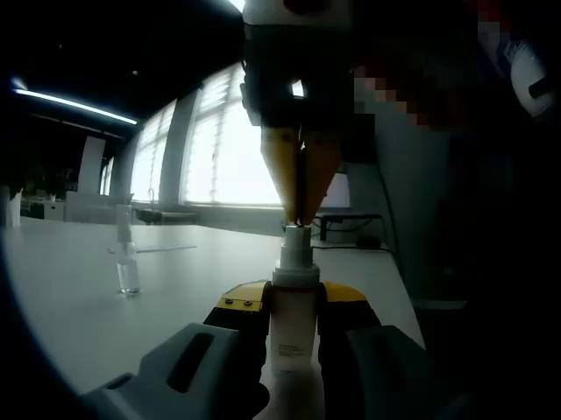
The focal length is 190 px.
1. What's the depth of point x=204, y=263 in this frame, in mm?
392 millimeters.
2. Relative to the camera, is the white cylindrical pump bottle at x=294, y=324 farther off than point x=170, y=257? Reply YES or NO.
NO.
3. How far do you reckon point x=224, y=136 is from point x=427, y=143, in mm?
1850 millimeters.
4. How far is point x=427, y=143 from me, looking through this camera, in mm?
745 millimeters.
5. From this vantage point, how far off is point x=224, y=136, in mm?
1879 millimeters.
